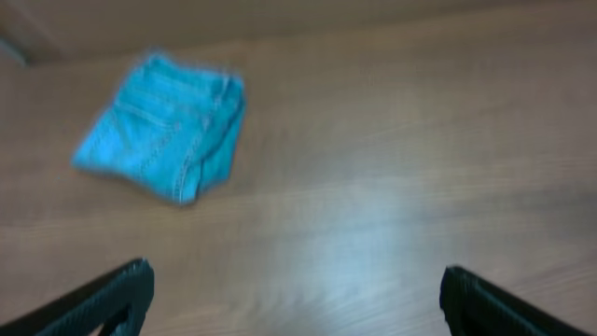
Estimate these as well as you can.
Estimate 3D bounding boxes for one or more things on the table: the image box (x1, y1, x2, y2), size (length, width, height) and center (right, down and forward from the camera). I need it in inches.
1. blue folded cloth: [72, 54, 244, 204]; [9.4, 8.9, 2.9]; [-8.8, -2.6, 20.8] in

